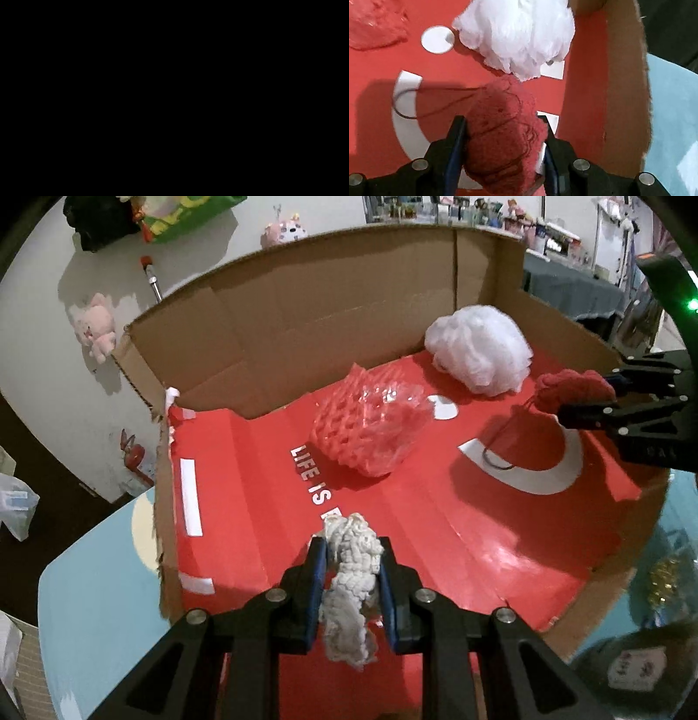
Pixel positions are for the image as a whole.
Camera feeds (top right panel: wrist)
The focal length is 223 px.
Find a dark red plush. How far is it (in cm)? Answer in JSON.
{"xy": [504, 135], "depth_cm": 9.0}
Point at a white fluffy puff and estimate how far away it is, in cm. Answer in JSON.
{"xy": [519, 23], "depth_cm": 14.8}
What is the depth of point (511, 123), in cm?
9.3
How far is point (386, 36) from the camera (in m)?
0.174
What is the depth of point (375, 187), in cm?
6.5
